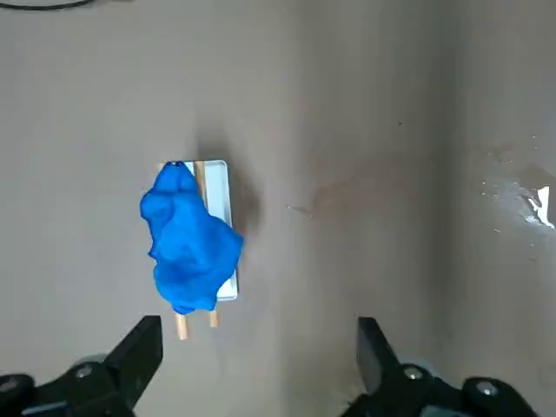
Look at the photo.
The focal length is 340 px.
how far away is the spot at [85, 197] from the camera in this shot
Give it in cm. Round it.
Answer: 56 cm.
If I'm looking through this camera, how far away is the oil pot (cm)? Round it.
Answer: Not found.
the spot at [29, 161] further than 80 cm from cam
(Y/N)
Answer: N.
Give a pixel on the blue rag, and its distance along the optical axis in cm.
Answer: [193, 241], 41 cm
